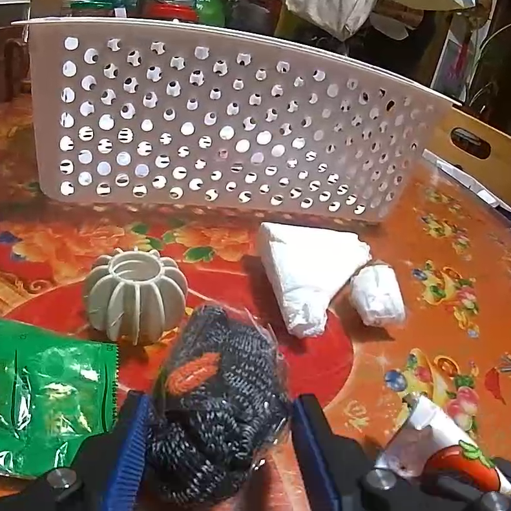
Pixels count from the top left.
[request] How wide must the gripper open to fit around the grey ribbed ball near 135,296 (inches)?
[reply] 1.6
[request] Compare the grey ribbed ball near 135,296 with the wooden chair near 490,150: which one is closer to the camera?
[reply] grey ribbed ball
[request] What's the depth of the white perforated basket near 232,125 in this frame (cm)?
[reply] 21.3
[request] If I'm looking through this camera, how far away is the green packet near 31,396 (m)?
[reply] 0.124
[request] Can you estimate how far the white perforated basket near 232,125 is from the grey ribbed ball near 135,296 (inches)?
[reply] 4.9
